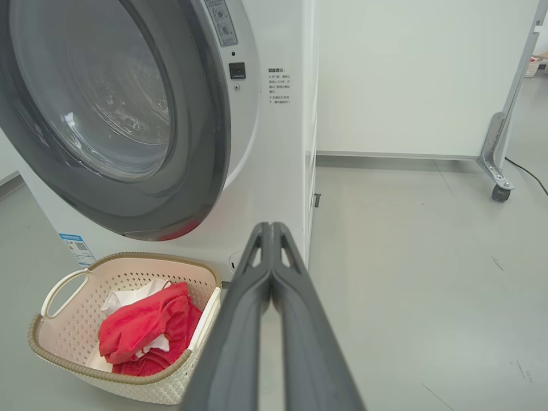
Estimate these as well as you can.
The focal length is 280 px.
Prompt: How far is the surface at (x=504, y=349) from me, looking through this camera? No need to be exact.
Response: 50cm or so.

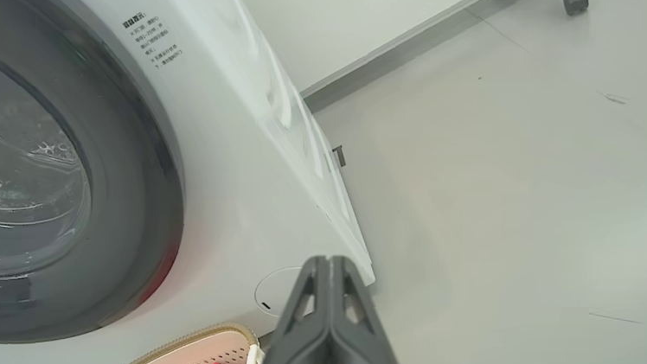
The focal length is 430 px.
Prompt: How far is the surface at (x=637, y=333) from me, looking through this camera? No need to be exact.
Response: 42cm or so.

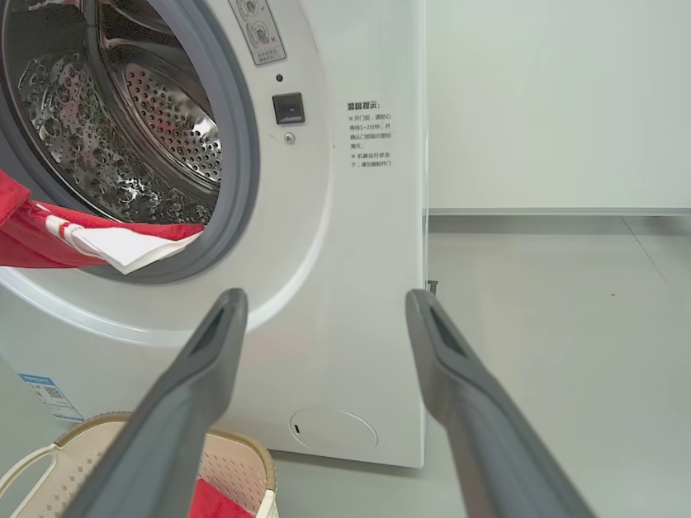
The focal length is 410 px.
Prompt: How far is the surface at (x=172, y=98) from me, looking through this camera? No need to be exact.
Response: 63cm or so.

